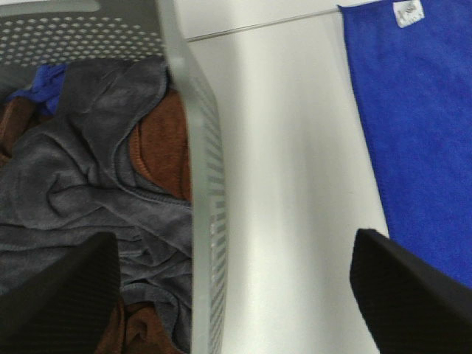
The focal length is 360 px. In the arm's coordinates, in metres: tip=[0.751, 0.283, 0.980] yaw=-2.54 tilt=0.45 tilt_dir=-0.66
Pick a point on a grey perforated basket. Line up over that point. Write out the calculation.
Grey perforated basket: pixel (54, 31)
Spot straight below the gripper: (265, 208)
Offset right in the picture ≈ -0.170 m
Offset up in the picture ≈ 0.148 m
Picture right, in the arm's axes = (cos(yaw), sin(yaw)) = (cos(-2.54), sin(-2.54)) = (-0.824, -0.566)
Picture up, in the arm's axes = (-sin(yaw), cos(yaw)) = (0.566, -0.824)
Move = offset right · picture right + offset up · picture up = -0.170 · (-0.824, -0.566) + 0.148 · (0.566, -0.824) = (0.224, -0.026) m
Target = tip + move = (0.751, 0.283) + (0.224, -0.026) = (0.975, 0.257) m
Distance to move = √(0.224² + (-0.026)²) = 0.226 m
Lined up already (within 0.02 m)? 0.226 ≥ 0.02, so no
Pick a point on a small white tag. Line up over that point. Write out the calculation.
Small white tag: pixel (408, 11)
Spot straight below the gripper: (265, 208)
Offset right in the picture ≈ 0.144 m
Offset up in the picture ≈ 0.202 m
Picture right, in the arm's axes = (cos(yaw), sin(yaw)) = (cos(-2.54), sin(-2.54)) = (-0.824, -0.566)
Picture up, in the arm's axes = (-sin(yaw), cos(yaw)) = (0.566, -0.824)
Move = offset right · picture right + offset up · picture up = 0.144 · (-0.824, -0.566) + 0.202 · (0.566, -0.824) = (-0.004, -0.248) m
Target = tip + move = (0.751, 0.283) + (-0.004, -0.248) = (0.747, 0.035) m
Distance to move = √((-0.004)² + (-0.248)²) = 0.248 m
Lined up already (within 0.02 m)? 0.248 ≥ 0.02, so no
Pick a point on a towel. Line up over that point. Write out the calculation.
Towel: pixel (411, 70)
Spot straight below the gripper: (265, 208)
Offset right in the picture ≈ 0.147 m
Offset up in the picture ≈ 0.143 m
Picture right, in the arm's axes = (cos(yaw), sin(yaw)) = (cos(-2.54), sin(-2.54)) = (-0.824, -0.566)
Picture up, in the arm's axes = (-sin(yaw), cos(yaw)) = (0.566, -0.824)
Move = offset right · picture right + offset up · picture up = 0.147 · (-0.824, -0.566) + 0.143 · (0.566, -0.824) = (-0.040, -0.201) m
Target = tip + move = (0.751, 0.283) + (-0.040, -0.201) = (0.711, 0.082) m
Distance to move = √((-0.040)² + (-0.201)²) = 0.205 m
Lined up already (within 0.02 m)? 0.205 ≥ 0.02, so no
